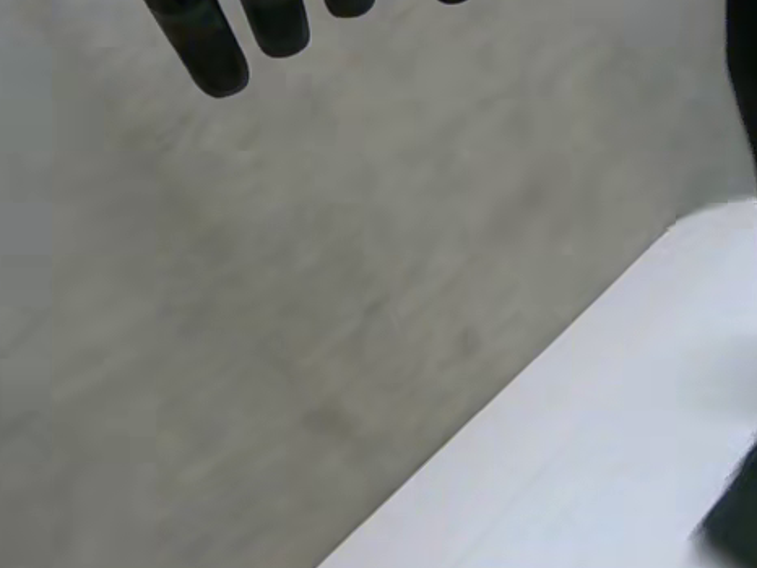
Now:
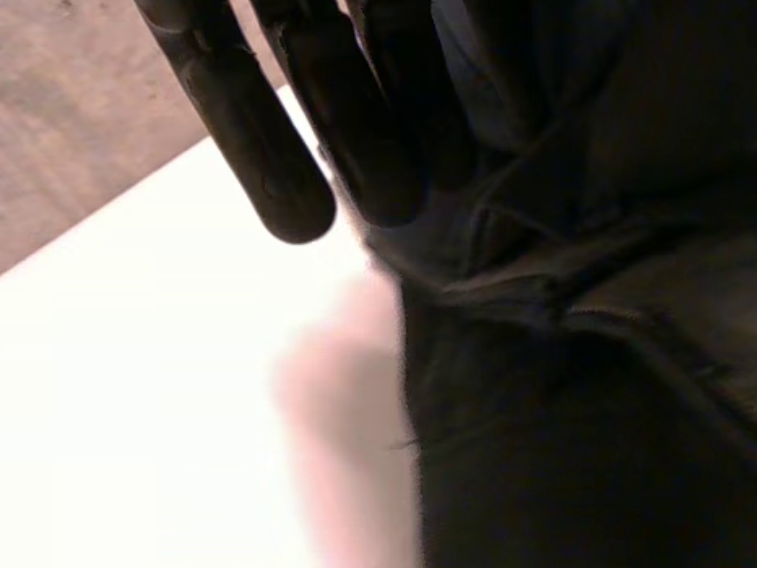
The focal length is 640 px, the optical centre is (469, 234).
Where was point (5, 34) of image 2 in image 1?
[314, 371]
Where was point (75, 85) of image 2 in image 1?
[358, 405]
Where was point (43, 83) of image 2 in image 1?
[336, 407]
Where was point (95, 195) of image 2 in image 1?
[367, 501]
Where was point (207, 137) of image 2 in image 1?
[450, 437]
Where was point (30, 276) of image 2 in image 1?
out of view
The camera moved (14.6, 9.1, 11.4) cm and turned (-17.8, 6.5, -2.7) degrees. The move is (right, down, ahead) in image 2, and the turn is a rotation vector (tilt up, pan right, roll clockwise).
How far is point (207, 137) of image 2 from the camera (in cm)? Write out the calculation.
Same point in image 1: (450, 437)
Lens distortion: small
With the camera's turn undone = (450, 437) rotated by (17.8, -6.5, 2.7) degrees = (374, 230)
Parallax in x = 374 - 207 = 167 px
Pixels from centre = 374 - 469 = -95 px
Depth = (focal length * move right - pixels from centre * move ahead) / parallax = (640 * 14.6 - (-95) * 11.4) / 167 = (9344 - (-1083)) / 167 = 10427 / 167 = 62.4 cm
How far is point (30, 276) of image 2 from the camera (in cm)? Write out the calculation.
Same point in image 1: out of view, so can't triangulate
Estimated depth ~ 49.1 cm
